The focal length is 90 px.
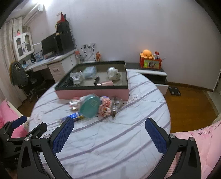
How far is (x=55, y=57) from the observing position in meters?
1.07

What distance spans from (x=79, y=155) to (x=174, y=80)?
192.7 cm

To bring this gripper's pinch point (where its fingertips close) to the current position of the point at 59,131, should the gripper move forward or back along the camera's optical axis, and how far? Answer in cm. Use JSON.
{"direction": "back", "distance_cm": 5.7}

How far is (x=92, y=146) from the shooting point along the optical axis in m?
0.17

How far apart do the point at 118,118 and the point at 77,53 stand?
4.703 feet

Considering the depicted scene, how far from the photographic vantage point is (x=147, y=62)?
1101 millimetres

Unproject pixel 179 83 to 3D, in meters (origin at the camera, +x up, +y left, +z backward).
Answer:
(0.244, -1.535, -1.360)

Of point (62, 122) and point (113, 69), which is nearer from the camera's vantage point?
point (62, 122)

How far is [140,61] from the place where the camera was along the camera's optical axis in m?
1.25

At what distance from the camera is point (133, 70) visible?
1134 mm

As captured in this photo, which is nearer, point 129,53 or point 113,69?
point 113,69

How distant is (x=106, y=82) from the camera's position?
286mm

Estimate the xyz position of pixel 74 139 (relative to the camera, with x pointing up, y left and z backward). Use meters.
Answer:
(-0.118, 0.089, -0.187)

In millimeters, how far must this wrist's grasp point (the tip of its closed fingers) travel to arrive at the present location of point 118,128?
94

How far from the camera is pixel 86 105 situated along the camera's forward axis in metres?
0.22

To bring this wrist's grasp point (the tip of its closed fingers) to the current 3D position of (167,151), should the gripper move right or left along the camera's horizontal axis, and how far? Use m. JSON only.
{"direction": "right", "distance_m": 0.047}

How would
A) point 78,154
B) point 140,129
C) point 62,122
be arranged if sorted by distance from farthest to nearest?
point 62,122 > point 140,129 > point 78,154

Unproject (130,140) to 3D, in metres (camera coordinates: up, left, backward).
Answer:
(-0.108, -0.051, -0.176)

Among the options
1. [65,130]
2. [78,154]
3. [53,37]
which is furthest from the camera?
[53,37]

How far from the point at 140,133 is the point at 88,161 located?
5.56 inches

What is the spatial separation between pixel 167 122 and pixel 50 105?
1.398ft

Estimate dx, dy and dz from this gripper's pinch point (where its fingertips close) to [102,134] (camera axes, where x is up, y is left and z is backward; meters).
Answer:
(-0.065, 0.017, -0.066)

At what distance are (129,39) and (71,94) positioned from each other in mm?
1284

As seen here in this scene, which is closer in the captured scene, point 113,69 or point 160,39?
point 113,69

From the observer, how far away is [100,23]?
1.00m

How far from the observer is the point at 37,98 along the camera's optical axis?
1420mm

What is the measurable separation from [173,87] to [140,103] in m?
1.64
